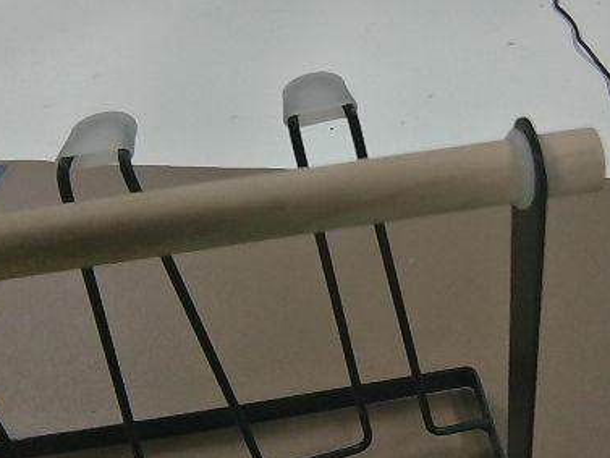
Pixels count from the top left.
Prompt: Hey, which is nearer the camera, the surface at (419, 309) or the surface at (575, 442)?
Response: the surface at (575, 442)

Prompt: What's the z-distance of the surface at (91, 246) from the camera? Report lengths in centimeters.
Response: roughly 15.8 cm

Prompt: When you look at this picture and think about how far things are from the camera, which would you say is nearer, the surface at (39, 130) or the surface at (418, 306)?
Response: the surface at (418, 306)

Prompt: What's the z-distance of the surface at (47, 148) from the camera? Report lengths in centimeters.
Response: roughly 68.8 cm

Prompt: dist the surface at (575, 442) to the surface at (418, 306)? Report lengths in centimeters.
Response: roughly 9.6 cm

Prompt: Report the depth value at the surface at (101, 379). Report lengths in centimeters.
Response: roughly 35.4 cm

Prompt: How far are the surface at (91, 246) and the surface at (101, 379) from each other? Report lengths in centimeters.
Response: roughly 21.3 cm

